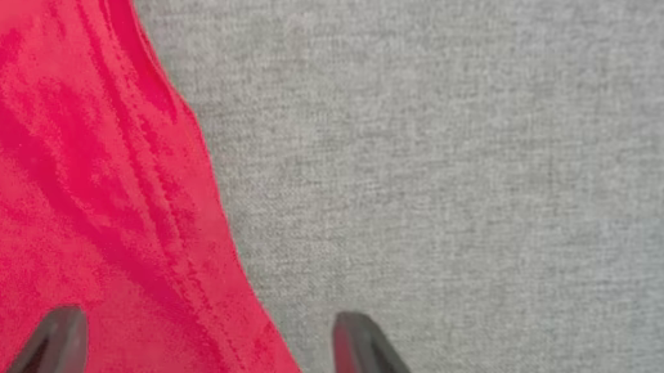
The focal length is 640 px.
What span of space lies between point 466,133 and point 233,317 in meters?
0.074

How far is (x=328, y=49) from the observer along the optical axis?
0.529 feet

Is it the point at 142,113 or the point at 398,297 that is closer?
the point at 142,113

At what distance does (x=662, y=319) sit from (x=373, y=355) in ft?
0.413

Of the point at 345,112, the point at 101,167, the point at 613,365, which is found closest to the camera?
the point at 101,167

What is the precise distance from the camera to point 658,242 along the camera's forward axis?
18.6 cm

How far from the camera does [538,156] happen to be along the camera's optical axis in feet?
0.577

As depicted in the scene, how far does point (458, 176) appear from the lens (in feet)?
0.562

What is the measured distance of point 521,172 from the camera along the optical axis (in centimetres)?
17.5

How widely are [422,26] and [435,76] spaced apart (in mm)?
12

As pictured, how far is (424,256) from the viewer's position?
0.560 ft

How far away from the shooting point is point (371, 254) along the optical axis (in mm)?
167

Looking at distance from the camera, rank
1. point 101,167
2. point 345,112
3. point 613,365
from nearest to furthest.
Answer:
point 101,167 → point 345,112 → point 613,365

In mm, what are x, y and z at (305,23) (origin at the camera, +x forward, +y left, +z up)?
(159, 7, 39)

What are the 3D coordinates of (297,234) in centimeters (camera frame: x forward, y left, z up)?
(16.2, 0.9, -1.2)

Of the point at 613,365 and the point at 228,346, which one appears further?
the point at 613,365

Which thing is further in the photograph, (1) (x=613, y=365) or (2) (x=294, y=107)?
(1) (x=613, y=365)

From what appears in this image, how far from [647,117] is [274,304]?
0.105m

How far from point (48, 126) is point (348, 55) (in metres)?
0.074

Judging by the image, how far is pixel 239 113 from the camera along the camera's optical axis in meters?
0.157

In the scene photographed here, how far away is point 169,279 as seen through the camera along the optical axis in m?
0.145

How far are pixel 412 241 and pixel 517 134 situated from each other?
37mm

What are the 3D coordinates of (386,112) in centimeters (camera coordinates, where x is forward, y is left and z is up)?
(16.6, -1.3, 1.8)
